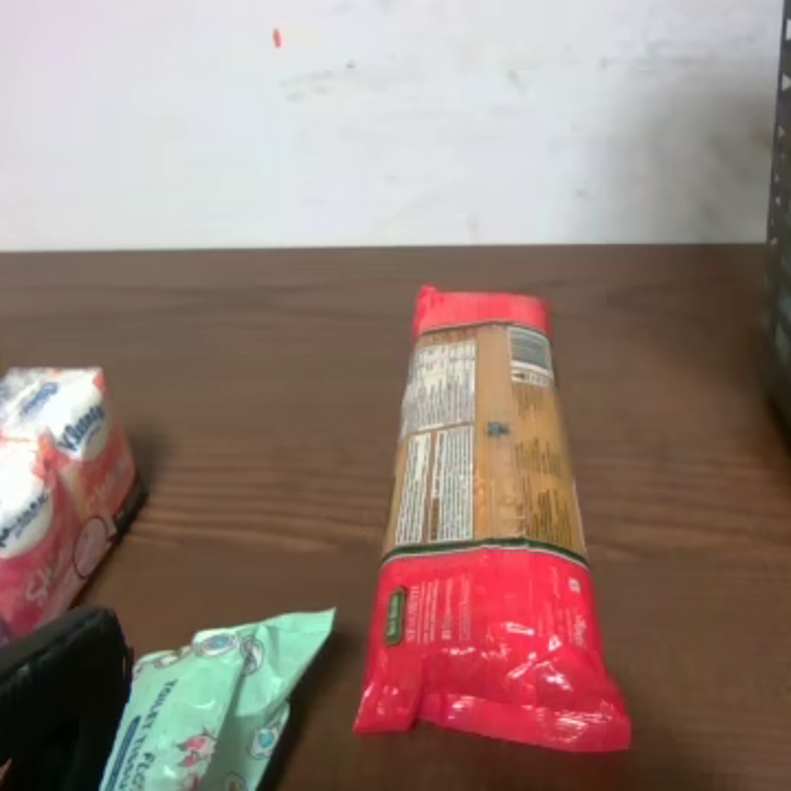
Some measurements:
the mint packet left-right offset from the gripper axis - left by 3.0 in
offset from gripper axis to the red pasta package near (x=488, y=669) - right by 0.3 in, down by 4.7 in
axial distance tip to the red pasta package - 4.2 in
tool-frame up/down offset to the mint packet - down by 4.1 in
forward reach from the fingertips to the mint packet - 2.9 in
